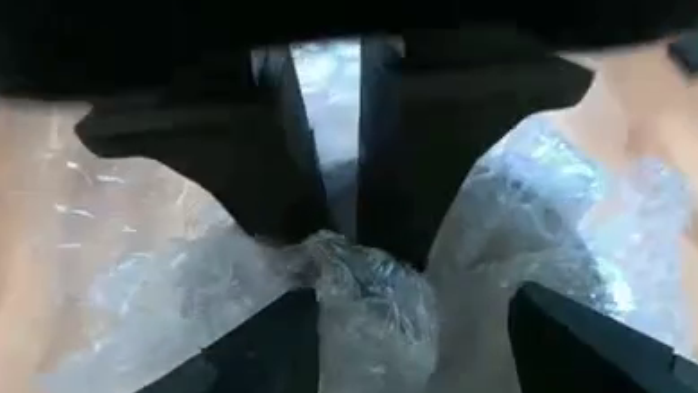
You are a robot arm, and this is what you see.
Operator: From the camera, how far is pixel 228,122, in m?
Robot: 0.098 m
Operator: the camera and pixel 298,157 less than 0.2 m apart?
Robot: yes
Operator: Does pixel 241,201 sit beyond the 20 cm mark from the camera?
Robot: no
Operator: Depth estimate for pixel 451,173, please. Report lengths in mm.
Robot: 113 mm
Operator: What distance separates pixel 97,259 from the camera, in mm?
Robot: 253 mm
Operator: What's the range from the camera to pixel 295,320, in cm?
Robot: 8.6 cm
